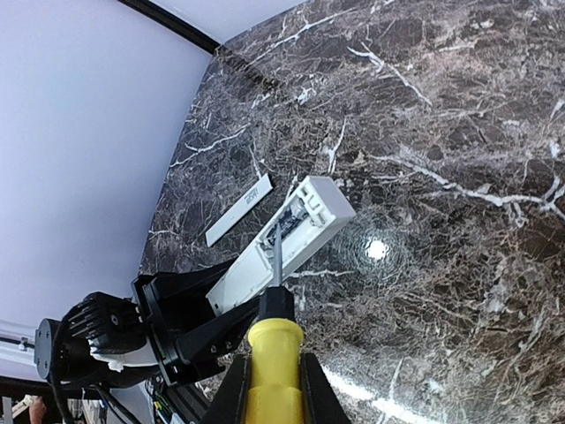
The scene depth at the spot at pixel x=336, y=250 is 0.30 meters.
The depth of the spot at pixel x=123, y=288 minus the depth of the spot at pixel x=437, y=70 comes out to 0.41 meters.
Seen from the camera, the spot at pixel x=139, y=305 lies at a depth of 0.23 meters.
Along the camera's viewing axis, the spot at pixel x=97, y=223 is 0.63 meters out.
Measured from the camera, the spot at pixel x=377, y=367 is 0.24 meters away.
